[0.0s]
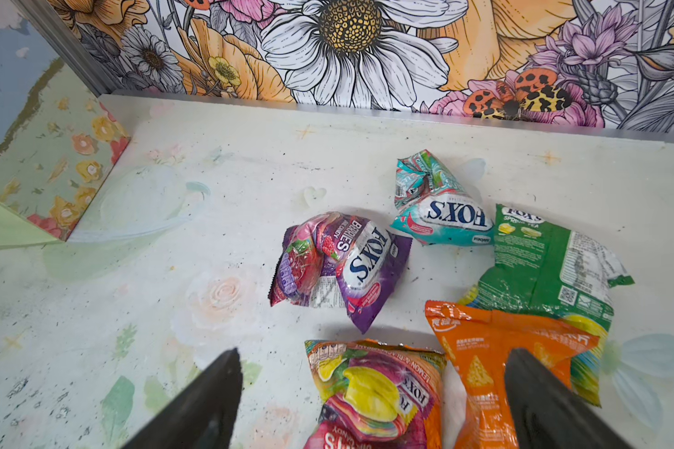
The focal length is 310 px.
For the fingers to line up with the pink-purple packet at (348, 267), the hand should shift 0.8 inches left.
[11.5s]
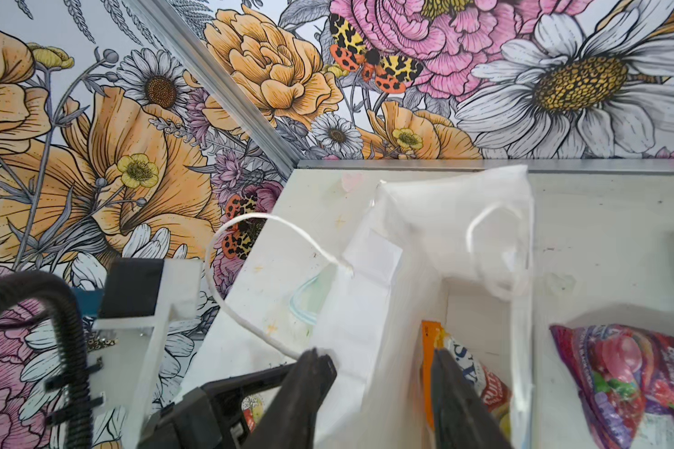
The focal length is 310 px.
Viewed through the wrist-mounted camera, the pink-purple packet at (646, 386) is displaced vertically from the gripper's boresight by 7.0 inches down.
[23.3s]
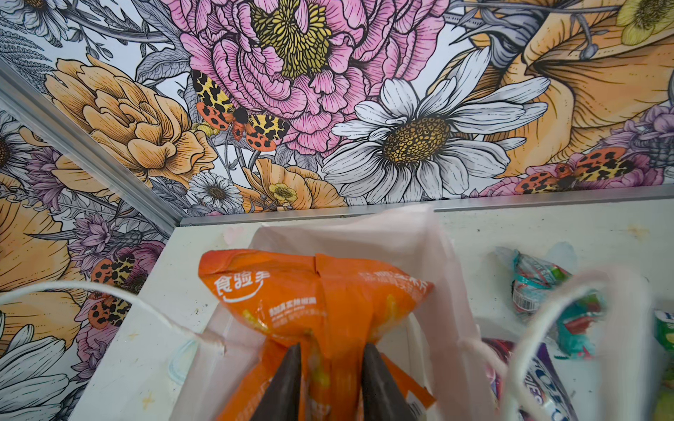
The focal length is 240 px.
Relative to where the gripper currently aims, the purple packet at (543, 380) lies 9.0 inches right and 6.4 inches down.
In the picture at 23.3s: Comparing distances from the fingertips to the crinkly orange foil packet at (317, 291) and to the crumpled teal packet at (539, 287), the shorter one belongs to the crinkly orange foil packet.
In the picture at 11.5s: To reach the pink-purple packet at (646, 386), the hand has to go right.
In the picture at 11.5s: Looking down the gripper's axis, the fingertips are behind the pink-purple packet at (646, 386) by 4.2 inches.
